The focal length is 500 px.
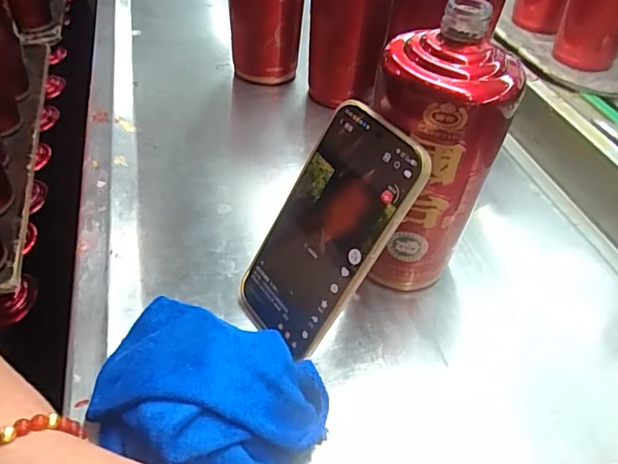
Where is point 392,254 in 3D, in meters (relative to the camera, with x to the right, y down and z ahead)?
(0.059, 0.016, 0.350)

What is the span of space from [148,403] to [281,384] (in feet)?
0.232

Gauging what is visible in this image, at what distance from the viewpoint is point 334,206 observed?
0.310 meters

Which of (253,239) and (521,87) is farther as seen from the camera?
(253,239)

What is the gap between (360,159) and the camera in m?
0.296

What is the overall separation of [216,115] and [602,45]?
457mm

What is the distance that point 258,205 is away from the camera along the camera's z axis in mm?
437

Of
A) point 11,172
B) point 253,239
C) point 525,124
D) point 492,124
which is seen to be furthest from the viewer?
point 11,172

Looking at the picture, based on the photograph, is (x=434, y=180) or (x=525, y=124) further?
(x=525, y=124)

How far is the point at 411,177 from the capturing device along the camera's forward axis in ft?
0.889

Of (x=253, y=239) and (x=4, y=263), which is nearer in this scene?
(x=253, y=239)

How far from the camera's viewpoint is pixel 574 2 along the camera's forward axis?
1.845 ft

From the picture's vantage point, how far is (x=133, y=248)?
0.391 metres

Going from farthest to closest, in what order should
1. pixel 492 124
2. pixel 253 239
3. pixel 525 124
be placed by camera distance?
pixel 525 124
pixel 253 239
pixel 492 124

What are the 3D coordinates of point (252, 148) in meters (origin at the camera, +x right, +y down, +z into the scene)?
(-0.055, -0.081, 0.494)

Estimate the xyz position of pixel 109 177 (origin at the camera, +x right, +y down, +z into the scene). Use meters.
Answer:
(-0.173, -0.048, 0.444)

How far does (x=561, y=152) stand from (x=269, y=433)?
42.5 centimetres

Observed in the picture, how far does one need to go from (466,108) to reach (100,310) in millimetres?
268

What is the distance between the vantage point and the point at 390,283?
14.69 inches

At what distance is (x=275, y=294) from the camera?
34.0cm

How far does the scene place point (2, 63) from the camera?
71.4 centimetres

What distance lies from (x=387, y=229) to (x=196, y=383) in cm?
13.2

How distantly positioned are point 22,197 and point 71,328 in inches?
16.20
